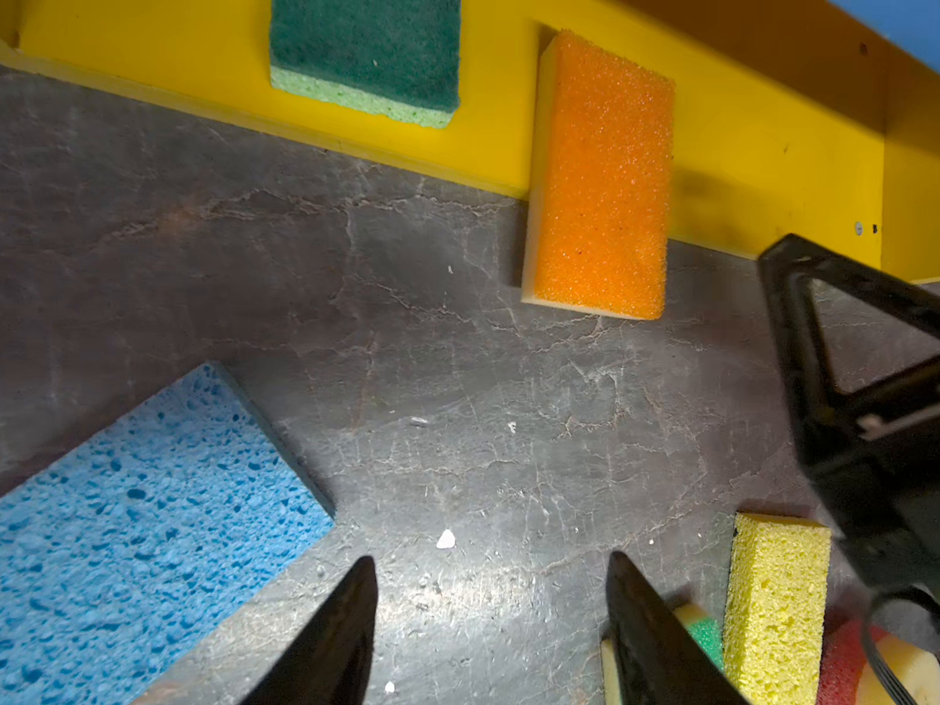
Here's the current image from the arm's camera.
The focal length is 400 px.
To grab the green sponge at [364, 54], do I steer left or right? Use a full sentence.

In this image, the green sponge at [364, 54] sits on the gripper's left.

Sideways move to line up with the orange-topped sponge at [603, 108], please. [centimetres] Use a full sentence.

The left-right offset of the orange-topped sponge at [603, 108] with respect to the end effector is 5.6 centimetres to the right.

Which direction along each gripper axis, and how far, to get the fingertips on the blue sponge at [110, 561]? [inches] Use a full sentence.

Go 5.0 inches to the left, 1.2 inches down and 1.1 inches forward.

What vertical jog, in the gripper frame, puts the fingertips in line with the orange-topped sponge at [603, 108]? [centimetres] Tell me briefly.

The gripper should go 9.9 centimetres up.

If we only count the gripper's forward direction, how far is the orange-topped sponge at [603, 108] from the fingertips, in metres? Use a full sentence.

The approach-axis offset between the TCP and the orange-topped sponge at [603, 108] is 0.156 metres.

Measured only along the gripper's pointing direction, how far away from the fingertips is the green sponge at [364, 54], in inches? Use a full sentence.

In the pointing direction, the distance still to close between the jaws and the green sponge at [364, 54] is 4.8 inches.

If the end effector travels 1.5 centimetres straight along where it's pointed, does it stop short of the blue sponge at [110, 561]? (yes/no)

Yes

